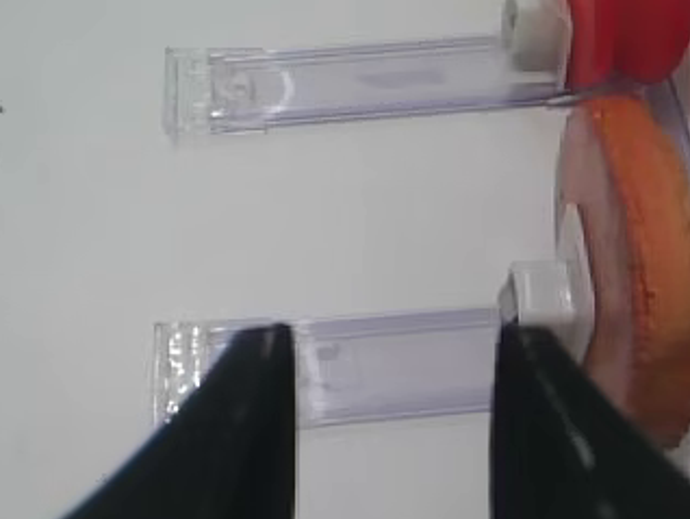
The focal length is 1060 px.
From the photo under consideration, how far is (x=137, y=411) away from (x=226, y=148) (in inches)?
3.98

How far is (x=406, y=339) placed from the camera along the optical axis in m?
0.351

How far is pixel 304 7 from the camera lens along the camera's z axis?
42.5cm

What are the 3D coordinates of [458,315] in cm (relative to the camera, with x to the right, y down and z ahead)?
(3.7, 1.8, 35.3)

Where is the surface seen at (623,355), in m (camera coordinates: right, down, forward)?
(0.068, 0.023, 0.264)

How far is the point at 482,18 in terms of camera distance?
1.359 feet

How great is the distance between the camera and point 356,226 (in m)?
0.375

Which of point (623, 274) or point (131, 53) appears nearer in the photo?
point (623, 274)

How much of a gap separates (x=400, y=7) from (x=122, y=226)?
14.0 cm

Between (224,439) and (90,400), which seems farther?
(90,400)

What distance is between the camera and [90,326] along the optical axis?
0.368 metres

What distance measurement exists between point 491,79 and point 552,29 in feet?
0.139

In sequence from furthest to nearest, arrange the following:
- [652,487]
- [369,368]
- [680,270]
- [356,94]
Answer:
[356,94] > [369,368] > [680,270] > [652,487]

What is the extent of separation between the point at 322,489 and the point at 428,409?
4.0 centimetres

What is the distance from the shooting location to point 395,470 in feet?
1.090

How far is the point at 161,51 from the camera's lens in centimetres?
42.2

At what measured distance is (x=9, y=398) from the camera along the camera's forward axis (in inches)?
14.11

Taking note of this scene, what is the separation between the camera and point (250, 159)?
0.393 m

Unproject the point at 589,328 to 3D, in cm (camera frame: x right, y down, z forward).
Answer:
(6.6, 1.9, 29.1)

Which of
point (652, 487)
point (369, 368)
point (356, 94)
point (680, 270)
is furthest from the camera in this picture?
point (356, 94)

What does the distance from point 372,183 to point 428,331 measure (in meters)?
0.062

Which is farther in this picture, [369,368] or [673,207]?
[369,368]

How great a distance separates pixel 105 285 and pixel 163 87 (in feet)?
0.280
